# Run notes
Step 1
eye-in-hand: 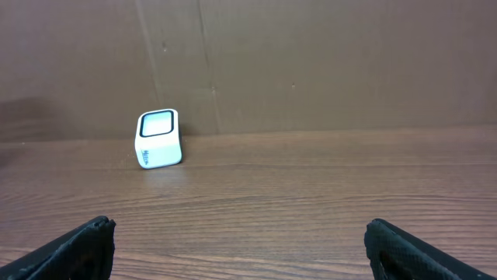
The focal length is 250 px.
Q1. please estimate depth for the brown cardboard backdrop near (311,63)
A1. The range from the camera to the brown cardboard backdrop near (311,63) is 55.6 cm.

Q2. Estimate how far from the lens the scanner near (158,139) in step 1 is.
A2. The scanner near (158,139) in step 1 lies at roughly 51.3 cm from the camera.

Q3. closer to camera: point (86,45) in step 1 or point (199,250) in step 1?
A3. Weighing point (86,45) in step 1 against point (199,250) in step 1 for camera distance, the nearer is point (199,250) in step 1.

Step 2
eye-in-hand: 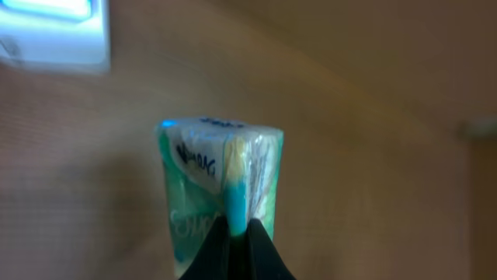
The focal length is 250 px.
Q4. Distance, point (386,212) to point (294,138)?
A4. In the real scene, point (386,212) and point (294,138) are separated by 23.0 cm, point to point.

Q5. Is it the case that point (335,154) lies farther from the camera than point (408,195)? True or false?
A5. false

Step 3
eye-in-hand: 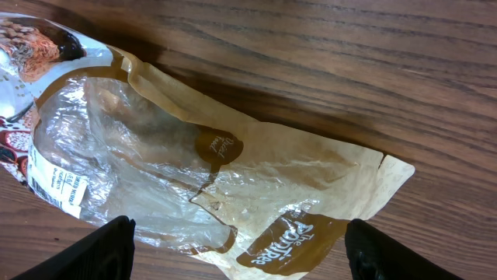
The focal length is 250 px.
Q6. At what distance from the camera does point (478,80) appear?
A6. The camera's distance to point (478,80) comes out to 12.0 cm.

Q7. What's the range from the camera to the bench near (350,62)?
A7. The bench near (350,62) lies at roughly 12.3 cm from the camera.

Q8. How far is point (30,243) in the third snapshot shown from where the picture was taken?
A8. The camera depth at point (30,243) in the third snapshot shown is 22.9 cm.

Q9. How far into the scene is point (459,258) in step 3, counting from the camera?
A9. Point (459,258) in step 3 sits 17.3 cm from the camera.

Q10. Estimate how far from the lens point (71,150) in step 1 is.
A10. Looking through the camera, point (71,150) in step 1 is about 66.0 cm away.

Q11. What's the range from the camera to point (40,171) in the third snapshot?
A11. The estimated depth of point (40,171) in the third snapshot from the camera is 13.4 cm.

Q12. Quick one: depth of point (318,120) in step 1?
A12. Looking through the camera, point (318,120) in step 1 is about 61.0 cm away.

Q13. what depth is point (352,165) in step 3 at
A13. From where the picture was taken, point (352,165) in step 3 is about 12.6 cm away.

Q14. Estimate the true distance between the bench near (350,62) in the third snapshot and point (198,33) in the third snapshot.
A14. As the crow flies, the bench near (350,62) in the third snapshot to point (198,33) in the third snapshot is 7.7 cm.

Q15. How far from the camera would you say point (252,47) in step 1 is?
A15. Along the camera's viewing axis, point (252,47) in step 1 is 55.9 cm out.

